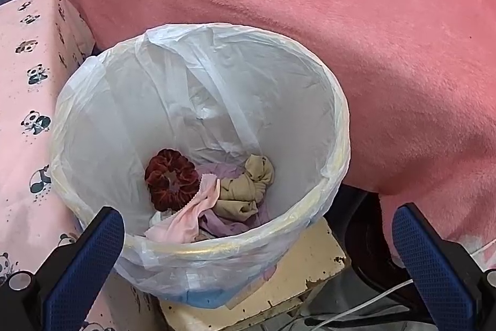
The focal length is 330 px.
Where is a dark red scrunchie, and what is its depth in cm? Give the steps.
Position in the image: (170, 174)
Edges: (147, 187), (196, 171)
Size in the image = sqrt((196 - 147)^2 + (187 - 171)^2) = 52 px
Physical size: about 6.6 cm
Depth = focal length * physical size / size in the image = 330 * 6.6 / 52 = 41.9 cm
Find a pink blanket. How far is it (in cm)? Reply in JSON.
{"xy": [436, 48], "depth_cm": 28.0}
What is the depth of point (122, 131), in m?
0.338
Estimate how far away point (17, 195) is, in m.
0.211
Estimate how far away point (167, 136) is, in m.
0.410
